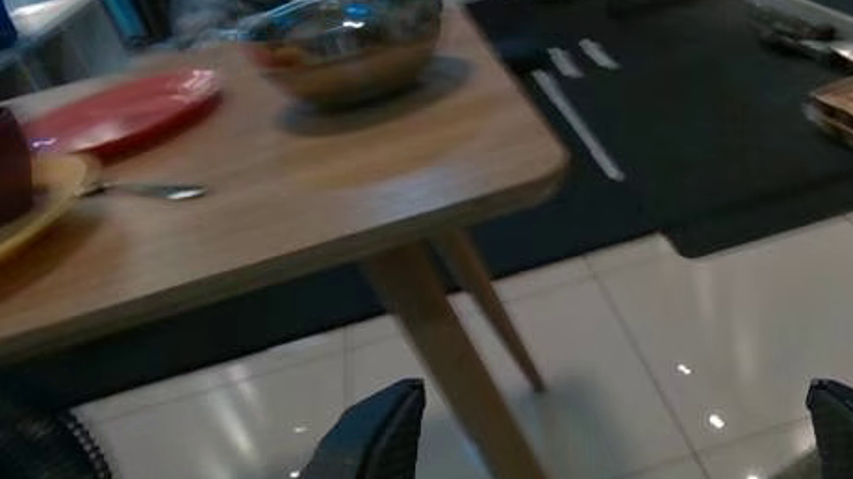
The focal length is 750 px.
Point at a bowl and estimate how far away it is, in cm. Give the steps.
Location: (351, 45)
Opposite edges: (264, 71), (441, 17)
Apparent span = sqrt((441 - 264)^2 + (71 - 17)^2) = 185 px
Physical span: about 14.6 cm
Distance from the camera = focal length * physical span / apparent span = 750 * 14.6 / 185 = 59.2 cm
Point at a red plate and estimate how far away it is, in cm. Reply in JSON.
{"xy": [128, 112], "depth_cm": 73.0}
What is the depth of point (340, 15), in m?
0.629
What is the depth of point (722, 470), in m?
1.115
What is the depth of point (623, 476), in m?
1.141
